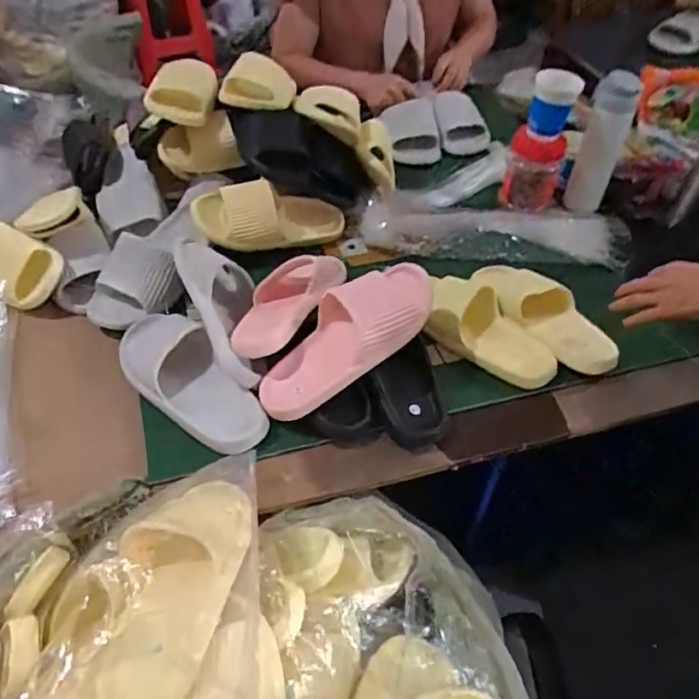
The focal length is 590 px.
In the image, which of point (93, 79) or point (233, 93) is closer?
point (233, 93)

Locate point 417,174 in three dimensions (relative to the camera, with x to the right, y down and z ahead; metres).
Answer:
(0.123, -0.320, 1.105)

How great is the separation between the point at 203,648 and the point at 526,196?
87.9cm

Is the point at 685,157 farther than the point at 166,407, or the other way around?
the point at 685,157

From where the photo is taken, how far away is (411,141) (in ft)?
3.870

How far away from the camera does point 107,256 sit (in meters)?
0.884

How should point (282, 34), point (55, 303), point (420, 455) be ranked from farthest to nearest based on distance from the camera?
point (282, 34) > point (55, 303) > point (420, 455)

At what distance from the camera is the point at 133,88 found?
1.315 metres

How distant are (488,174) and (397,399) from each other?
57.1 cm

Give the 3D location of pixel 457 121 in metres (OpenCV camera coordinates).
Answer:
(0.210, -0.444, 1.189)

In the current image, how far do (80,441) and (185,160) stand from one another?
0.501m

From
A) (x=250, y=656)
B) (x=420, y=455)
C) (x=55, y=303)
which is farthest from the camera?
(x=55, y=303)

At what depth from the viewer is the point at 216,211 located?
90.2cm

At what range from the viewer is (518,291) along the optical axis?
868 mm

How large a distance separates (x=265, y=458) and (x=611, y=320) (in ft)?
1.614

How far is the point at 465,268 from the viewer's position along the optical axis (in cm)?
98.5

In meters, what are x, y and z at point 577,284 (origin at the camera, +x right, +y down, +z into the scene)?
(0.364, -0.103, 0.964)

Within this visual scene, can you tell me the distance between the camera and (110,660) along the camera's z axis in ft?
1.502

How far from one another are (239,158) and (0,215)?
39.3cm

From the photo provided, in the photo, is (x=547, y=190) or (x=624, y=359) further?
(x=547, y=190)

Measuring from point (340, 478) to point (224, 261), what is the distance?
13.71 inches

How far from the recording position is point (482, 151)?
1203 millimetres

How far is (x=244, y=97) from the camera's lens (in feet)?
3.176
